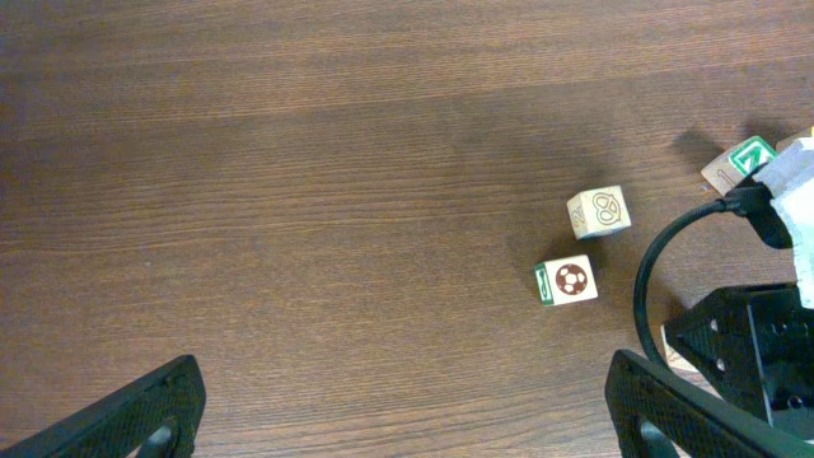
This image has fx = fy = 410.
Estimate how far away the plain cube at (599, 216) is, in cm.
28.5
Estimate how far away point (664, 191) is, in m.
0.323
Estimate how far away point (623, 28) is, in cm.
35.4
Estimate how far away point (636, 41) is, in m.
0.351
